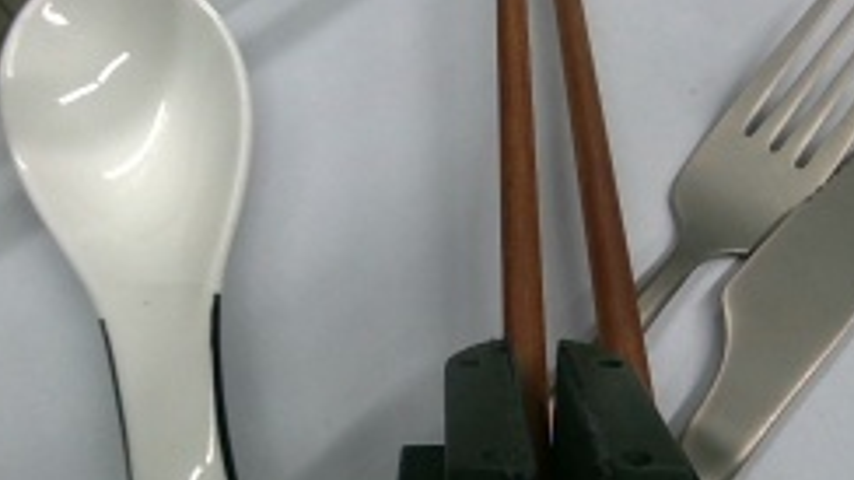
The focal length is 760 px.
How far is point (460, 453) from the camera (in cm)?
7.7
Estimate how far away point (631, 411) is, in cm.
8.4
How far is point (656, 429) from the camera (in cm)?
8.0
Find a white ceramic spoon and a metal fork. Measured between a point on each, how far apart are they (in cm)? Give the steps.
White ceramic spoon: pixel (124, 89), depth ≈ 13.5 cm
Metal fork: pixel (761, 162), depth ≈ 14.6 cm
Difference in the image plane ≈ 11.9 cm
Depth difference = 14.6 − 13.5 = 1.1 cm
Distance = √(difference in the image plane² + depth difference²) = √(11.9² + 1.1²) = 12.0 cm
